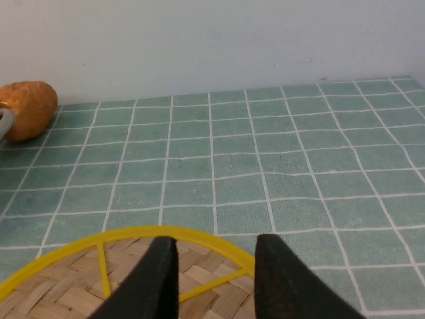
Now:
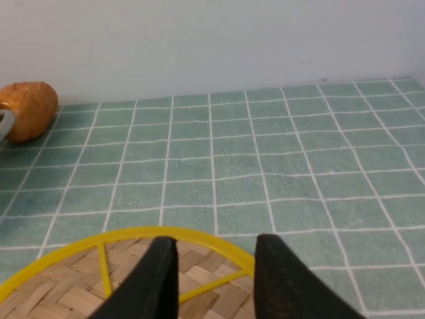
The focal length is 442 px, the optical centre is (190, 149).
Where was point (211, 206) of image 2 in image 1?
[210, 206]
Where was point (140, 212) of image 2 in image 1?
[140, 211]
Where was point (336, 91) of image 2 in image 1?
[336, 90]
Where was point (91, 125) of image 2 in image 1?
[91, 124]
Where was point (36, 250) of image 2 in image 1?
[35, 250]
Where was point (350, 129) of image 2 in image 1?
[351, 128]
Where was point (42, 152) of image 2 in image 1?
[41, 152]
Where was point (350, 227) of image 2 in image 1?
[350, 226]
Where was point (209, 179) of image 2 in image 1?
[209, 178]
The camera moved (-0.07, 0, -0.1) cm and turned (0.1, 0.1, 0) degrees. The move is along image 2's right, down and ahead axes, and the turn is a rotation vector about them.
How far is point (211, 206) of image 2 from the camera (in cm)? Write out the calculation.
Match in image 1: (210, 206)
Lens distortion: small
Without the rotation = (210, 206) rotated by (-0.1, -0.1, 0) degrees = (209, 207)
Shift in x = 209 - 211 = -2 px, too small to triangulate
Depth by eye ≈ 35.6 cm
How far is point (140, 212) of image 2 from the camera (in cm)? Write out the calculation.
Match in image 1: (140, 211)
Lens distortion: small
Without the rotation = (140, 211) rotated by (-0.1, -0.1, 0) degrees = (139, 212)
Shift in x = 139 - 140 = -1 px, too small to triangulate
Depth by eye ≈ 35.8 cm
